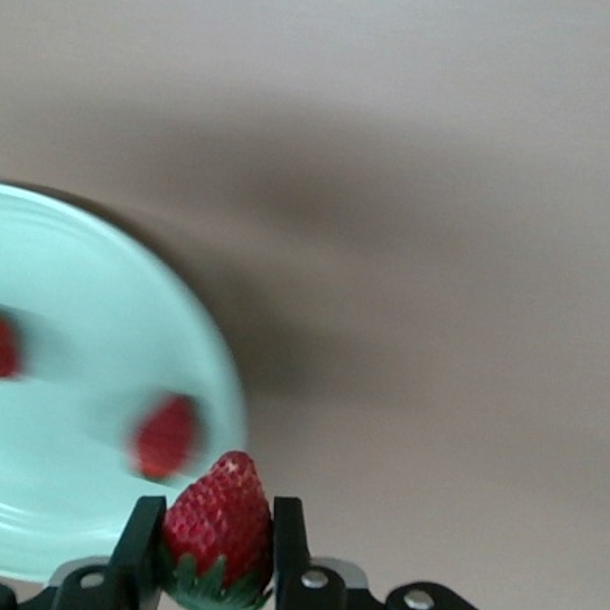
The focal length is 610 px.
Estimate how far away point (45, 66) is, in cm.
22.8
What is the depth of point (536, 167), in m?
0.23
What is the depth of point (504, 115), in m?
0.22
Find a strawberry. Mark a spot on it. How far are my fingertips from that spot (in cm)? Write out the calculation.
Where the fingertips would meet: at (217, 532), depth ≈ 16.4 cm
Strawberry: at (217, 523), depth ≈ 13.9 cm
Ahead = object depth - fingertip depth = 13.9 - 16.4 = -2.5 cm
Right of the fingertips ≈ 0.2 cm
Down from the fingertips ≈ -1.2 cm
Distance = sqrt(ahead^2 + right^2 + down^2) = sqrt((-2.5)^2 + 0.2^2 + (-1.2)^2) = 2.8 cm
